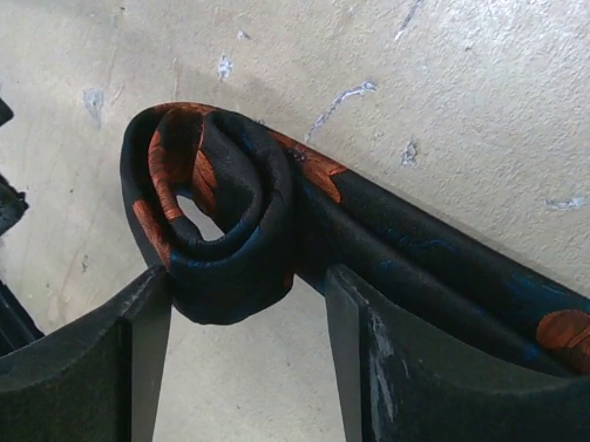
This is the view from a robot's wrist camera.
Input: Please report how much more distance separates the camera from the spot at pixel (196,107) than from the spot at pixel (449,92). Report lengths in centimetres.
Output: 3.5 cm.
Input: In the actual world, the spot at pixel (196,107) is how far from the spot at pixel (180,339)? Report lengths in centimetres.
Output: 11.3 cm.
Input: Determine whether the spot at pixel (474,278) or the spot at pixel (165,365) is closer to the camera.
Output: The spot at pixel (474,278).
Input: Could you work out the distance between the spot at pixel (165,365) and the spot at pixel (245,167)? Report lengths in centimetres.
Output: 13.6 cm.
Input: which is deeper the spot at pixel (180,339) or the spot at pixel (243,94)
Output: The spot at pixel (180,339).
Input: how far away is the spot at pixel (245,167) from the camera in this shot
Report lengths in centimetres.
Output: 14.3 cm.
